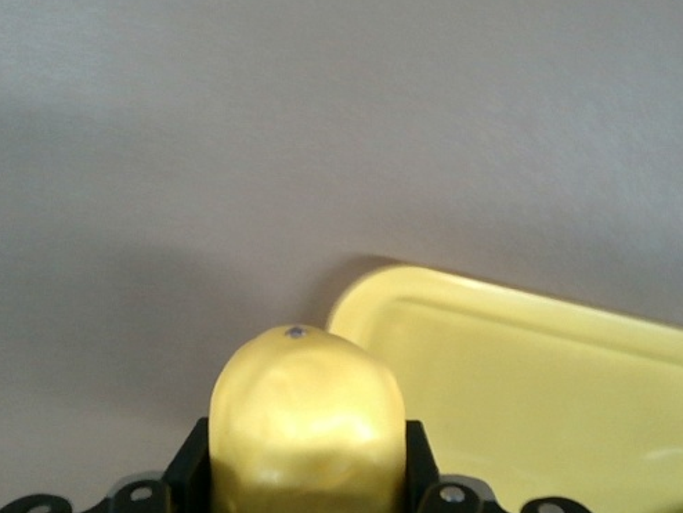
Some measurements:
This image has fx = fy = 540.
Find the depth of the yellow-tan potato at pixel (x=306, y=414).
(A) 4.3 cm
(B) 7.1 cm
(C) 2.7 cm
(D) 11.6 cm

(D) 11.6 cm

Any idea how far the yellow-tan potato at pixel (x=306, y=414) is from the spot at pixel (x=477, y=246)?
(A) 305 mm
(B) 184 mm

(B) 184 mm

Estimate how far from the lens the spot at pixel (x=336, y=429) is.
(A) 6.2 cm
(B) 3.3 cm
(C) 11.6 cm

(C) 11.6 cm

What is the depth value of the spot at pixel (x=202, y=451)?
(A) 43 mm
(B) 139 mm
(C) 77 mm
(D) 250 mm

(B) 139 mm

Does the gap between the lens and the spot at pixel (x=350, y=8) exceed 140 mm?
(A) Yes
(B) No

(A) Yes

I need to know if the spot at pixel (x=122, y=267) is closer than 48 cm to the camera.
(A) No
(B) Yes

(B) Yes

